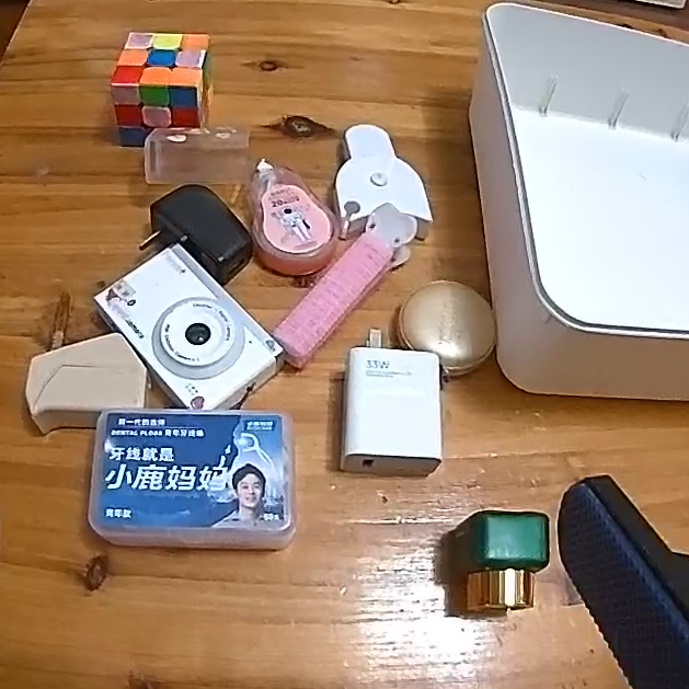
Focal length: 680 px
Question: Is the colour cube seen at 163,82 more or less of a hazard to an arm working on the left side of the view than to one on the right?
Answer: more

Question: Trimming the picture from its left side, which would disappear sooner: the green-capped bottle seen at 498,560 or the white charger?
Answer: the white charger

Question: To make the colour cube seen at 163,82's bounding box enclose the white charger as well, do you extend it on the left or right side?
Answer: right

Question: Suppose a radar at the camera lens pinged once. Would the echo off the green-capped bottle seen at 498,560 arrive after the echo off the colour cube seen at 163,82?
Answer: no

Question: Which of the white charger or the colour cube seen at 163,82 would a wiper moving downward from the image's top border reach sooner?
Answer: the colour cube

